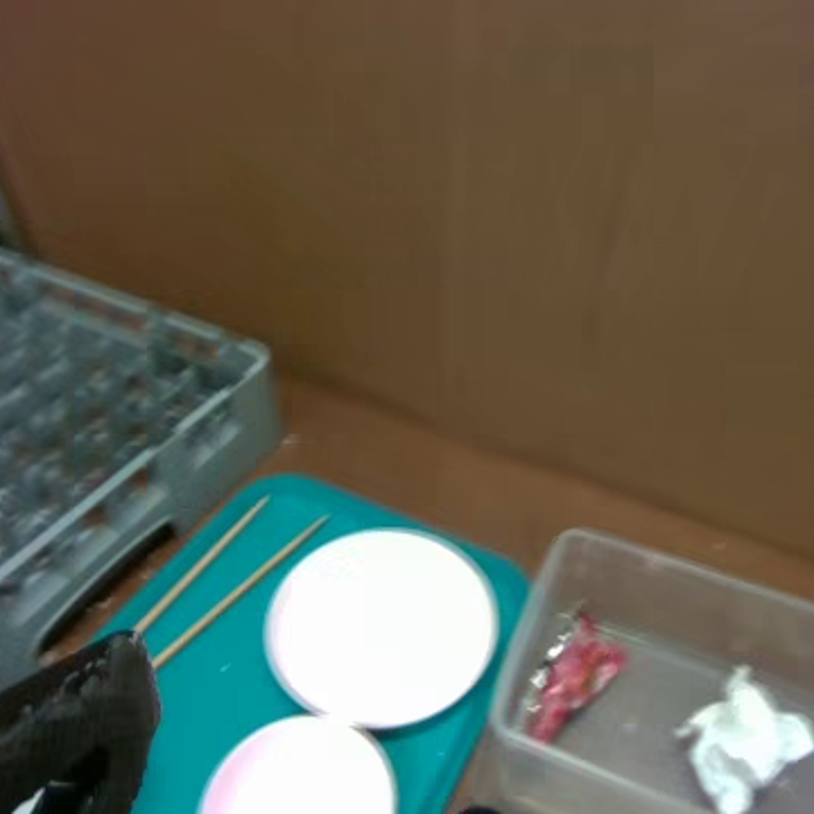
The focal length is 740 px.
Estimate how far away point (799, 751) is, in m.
0.533
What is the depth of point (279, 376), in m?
0.885
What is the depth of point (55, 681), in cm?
7.7
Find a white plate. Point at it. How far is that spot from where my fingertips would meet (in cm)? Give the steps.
Where the fingertips would meet: at (500, 673), depth ≈ 9.5 cm
White plate: at (380, 631), depth ≈ 61.3 cm
Forward = object depth - fingertip depth = 61.3 - 9.5 = 51.8 cm
Right of the fingertips ≈ -10.1 cm
Down from the fingertips ≈ 15.6 cm
Straight-line distance = √(forward² + right² + down²) = √(51.8² + (-10.1)² + 15.6²) = 55.0 cm
